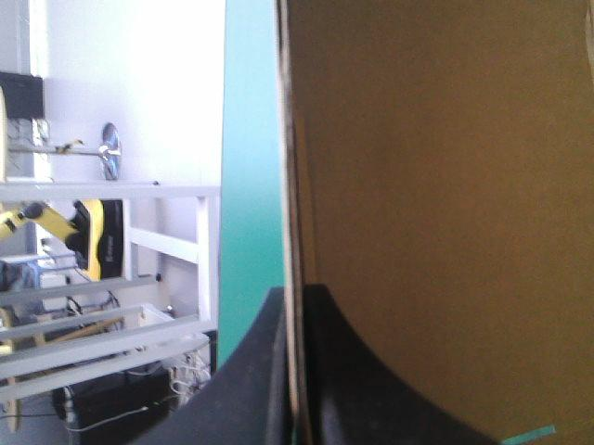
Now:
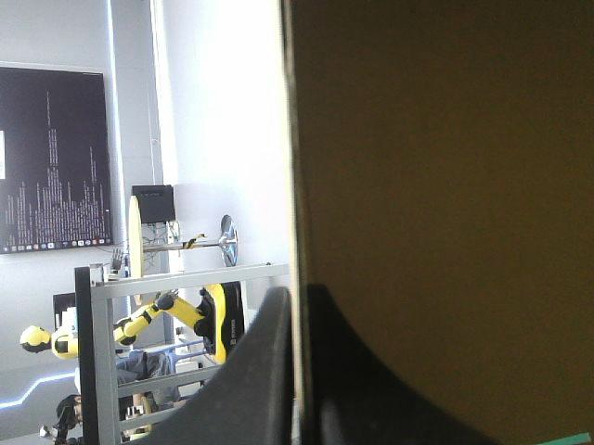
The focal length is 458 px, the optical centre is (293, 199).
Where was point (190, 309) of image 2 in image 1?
[62, 221]
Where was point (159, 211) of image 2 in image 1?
[24, 106]
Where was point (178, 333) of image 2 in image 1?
[43, 244]
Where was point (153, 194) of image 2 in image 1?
[18, 84]
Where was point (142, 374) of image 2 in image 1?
[1, 285]
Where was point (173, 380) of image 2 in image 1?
[38, 295]
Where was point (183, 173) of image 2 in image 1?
[57, 66]
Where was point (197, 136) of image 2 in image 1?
[78, 27]
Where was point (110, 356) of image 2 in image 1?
out of view
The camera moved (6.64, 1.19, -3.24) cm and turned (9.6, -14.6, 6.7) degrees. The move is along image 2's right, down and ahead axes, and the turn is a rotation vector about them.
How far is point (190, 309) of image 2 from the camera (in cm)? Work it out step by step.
Match in image 1: (62, 221)
Lens distortion: small
Without the rotation = (62, 221) rotated by (-9.6, 14.6, -6.7) degrees = (198, 313)
Parallax in x = 198 - 190 = 8 px, too small to triangulate
Estimated depth ≈ 305.4 cm
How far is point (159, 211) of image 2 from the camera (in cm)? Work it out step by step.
Match in image 1: (24, 106)
Lens distortion: small
Without the rotation = (24, 106) rotated by (-9.6, 14.6, -6.7) degrees = (162, 211)
Parallax in x = 162 - 159 = 3 px, too small to triangulate
Estimated depth ≈ 474.4 cm
